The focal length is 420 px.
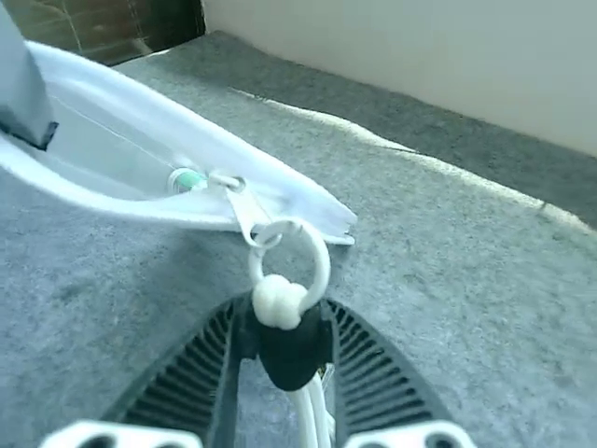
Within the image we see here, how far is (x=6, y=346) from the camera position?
0.250 metres

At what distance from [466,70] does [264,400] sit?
1.203 feet

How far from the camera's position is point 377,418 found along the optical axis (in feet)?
0.267

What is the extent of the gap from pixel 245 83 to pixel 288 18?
109 millimetres

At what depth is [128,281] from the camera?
28.6 cm

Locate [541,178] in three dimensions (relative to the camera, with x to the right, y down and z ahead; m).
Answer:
(0.196, -0.039, 0.356)

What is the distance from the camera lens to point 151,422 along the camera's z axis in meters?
0.077

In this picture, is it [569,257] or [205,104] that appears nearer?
[569,257]

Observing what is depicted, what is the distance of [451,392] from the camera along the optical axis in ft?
0.728

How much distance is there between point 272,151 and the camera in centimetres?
40.2

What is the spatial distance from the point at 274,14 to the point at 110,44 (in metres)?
0.250

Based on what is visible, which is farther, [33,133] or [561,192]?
[561,192]

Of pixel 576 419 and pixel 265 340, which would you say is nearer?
pixel 265 340

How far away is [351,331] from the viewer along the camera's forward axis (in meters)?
0.110

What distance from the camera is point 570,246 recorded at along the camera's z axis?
296 mm

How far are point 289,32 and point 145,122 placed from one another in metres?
0.452

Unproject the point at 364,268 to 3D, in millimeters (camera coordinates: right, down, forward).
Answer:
(38, 30, 288)
